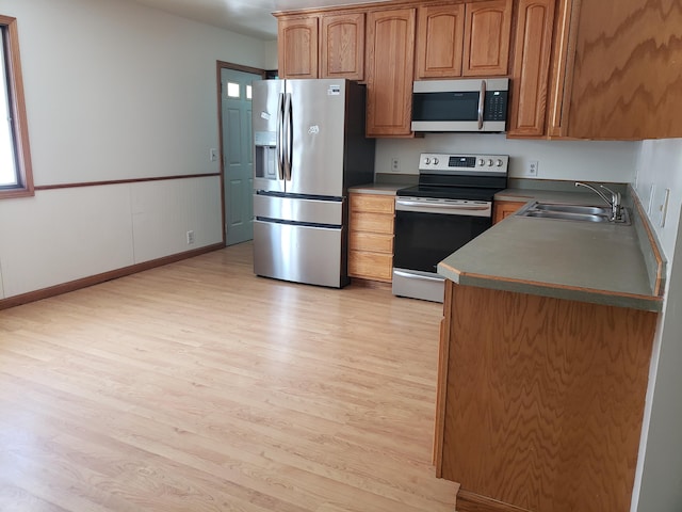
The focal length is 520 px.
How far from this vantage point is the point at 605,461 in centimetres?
160

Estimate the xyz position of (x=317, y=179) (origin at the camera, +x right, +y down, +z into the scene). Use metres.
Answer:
(-0.20, -0.64, 4.41)

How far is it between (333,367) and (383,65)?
2.65m

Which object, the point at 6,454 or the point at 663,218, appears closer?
the point at 663,218

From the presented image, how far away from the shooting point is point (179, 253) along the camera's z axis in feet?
17.9

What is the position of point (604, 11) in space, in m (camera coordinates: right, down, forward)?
(0.55, -0.51, 1.09)

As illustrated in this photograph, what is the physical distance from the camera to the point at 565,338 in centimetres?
159

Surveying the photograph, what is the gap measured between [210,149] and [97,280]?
1939mm

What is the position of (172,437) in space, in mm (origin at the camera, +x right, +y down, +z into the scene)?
(-724, 778, 2238)

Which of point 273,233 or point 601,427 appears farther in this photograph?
point 273,233

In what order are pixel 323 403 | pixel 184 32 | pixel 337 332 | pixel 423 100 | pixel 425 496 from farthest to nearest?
pixel 184 32 > pixel 423 100 > pixel 337 332 > pixel 323 403 > pixel 425 496

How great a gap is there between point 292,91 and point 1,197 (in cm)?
231

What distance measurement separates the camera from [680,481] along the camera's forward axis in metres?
1.36

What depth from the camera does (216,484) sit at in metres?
1.94

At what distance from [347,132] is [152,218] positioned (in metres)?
2.14

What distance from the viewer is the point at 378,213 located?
436 centimetres

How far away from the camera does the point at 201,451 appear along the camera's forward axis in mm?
2141

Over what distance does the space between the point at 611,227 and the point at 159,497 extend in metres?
2.28

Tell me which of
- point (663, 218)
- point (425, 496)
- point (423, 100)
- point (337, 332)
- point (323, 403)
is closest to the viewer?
point (663, 218)

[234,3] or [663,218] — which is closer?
[663,218]

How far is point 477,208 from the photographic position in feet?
12.7

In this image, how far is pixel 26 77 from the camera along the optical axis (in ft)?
12.5

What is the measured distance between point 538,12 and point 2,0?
376cm
